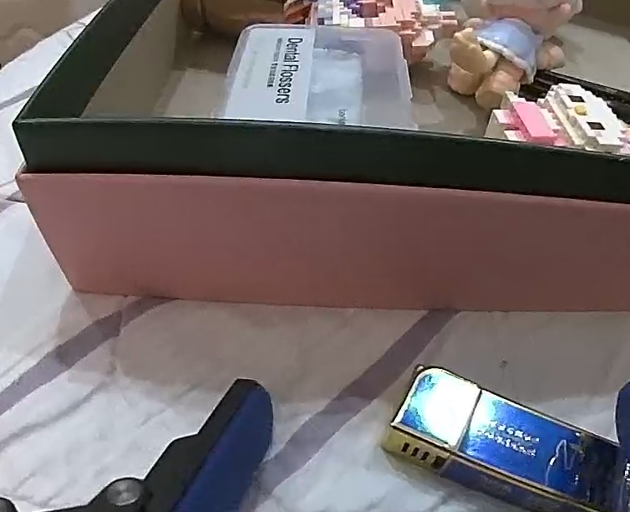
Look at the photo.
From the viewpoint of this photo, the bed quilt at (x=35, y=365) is 125 millimeters away.
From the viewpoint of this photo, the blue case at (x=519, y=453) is 102 millimeters away.
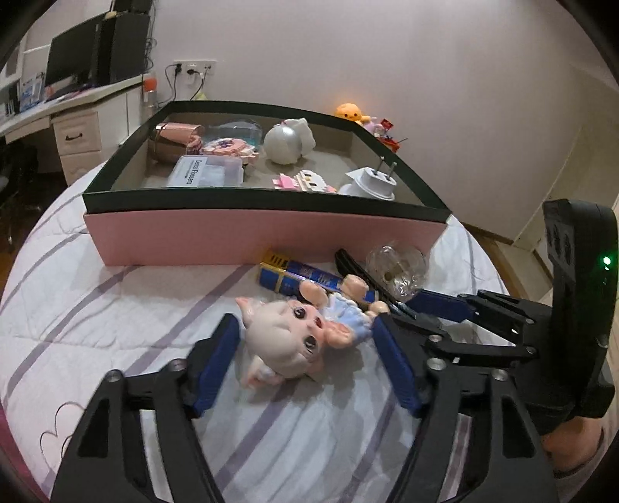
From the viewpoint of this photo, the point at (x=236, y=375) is 108 millimeters away.
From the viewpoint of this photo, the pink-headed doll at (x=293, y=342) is 98 millimeters away.
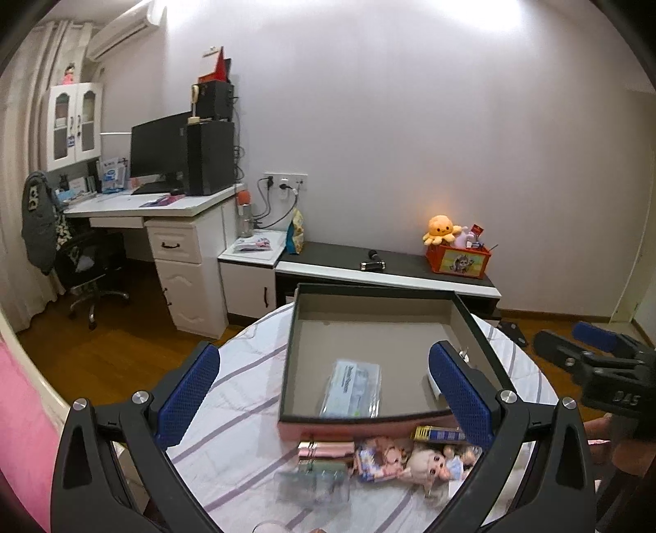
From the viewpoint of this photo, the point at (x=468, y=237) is 1178 millimeters away.
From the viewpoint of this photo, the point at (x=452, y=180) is 1211 millimeters away.
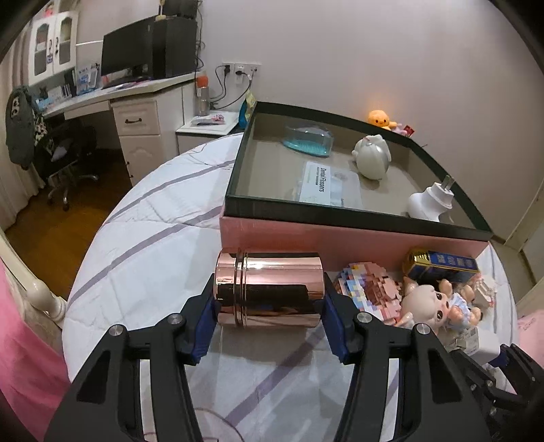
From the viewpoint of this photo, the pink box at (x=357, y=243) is 125 millimeters away.
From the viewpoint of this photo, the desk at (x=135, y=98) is 700 millimeters away.
